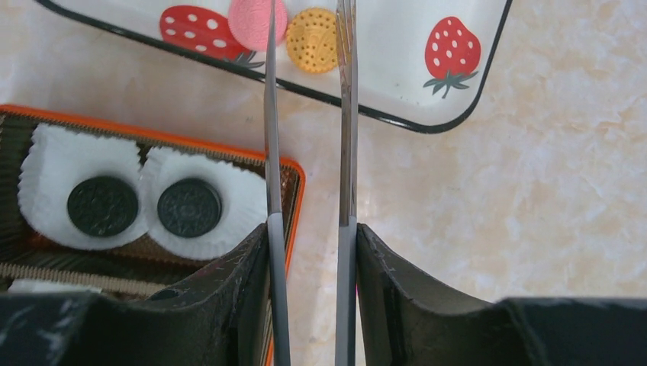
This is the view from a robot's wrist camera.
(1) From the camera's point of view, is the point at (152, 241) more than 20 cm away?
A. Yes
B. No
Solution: A
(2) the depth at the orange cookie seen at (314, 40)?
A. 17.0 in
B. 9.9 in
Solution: B
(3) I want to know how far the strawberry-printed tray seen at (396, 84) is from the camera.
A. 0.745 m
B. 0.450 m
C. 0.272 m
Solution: C
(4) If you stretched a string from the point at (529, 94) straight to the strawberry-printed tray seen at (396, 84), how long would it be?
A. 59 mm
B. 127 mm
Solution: B
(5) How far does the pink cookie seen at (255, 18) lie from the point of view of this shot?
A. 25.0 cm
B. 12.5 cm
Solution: A
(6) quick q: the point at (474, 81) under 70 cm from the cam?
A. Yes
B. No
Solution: A
